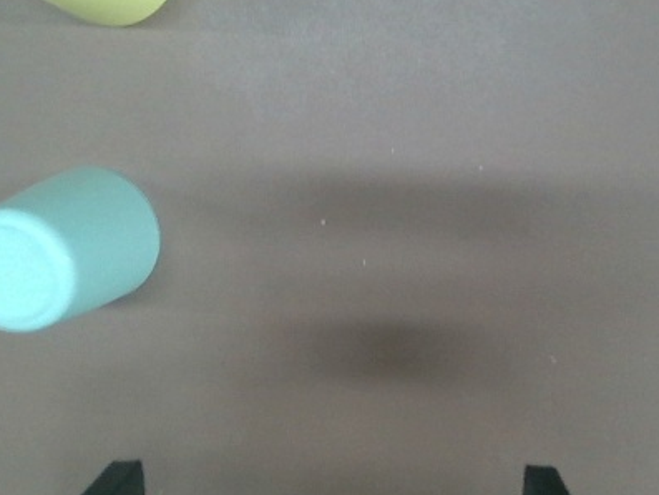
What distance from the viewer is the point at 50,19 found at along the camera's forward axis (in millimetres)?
345

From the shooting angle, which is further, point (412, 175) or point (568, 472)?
point (568, 472)

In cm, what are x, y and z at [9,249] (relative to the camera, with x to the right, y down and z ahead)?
(-13.9, 0.1, 29.1)

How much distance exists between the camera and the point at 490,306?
14.00 inches

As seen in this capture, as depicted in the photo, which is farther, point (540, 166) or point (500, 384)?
point (500, 384)

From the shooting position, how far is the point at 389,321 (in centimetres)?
36.4

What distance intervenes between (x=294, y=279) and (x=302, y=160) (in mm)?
67

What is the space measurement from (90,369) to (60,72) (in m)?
0.168

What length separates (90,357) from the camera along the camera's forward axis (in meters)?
0.386

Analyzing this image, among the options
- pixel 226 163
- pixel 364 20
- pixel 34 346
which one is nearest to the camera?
pixel 364 20

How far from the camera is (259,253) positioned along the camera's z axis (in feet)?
1.189

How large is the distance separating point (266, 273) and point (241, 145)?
7.2 cm

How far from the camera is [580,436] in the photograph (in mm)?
368

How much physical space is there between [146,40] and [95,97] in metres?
0.042

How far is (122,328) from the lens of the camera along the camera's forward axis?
1.249 feet

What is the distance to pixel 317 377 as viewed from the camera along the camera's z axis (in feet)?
1.231

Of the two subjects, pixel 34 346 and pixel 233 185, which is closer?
pixel 233 185

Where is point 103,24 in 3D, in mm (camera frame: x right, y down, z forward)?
(-115, -114, 337)

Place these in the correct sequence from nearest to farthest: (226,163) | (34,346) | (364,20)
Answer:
(364,20), (226,163), (34,346)

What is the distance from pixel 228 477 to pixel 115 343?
10.6 centimetres

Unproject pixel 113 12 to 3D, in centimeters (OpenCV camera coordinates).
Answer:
(-10.4, -11.4, 32.0)

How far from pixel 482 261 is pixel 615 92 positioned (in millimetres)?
113

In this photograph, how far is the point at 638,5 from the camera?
31.3 cm
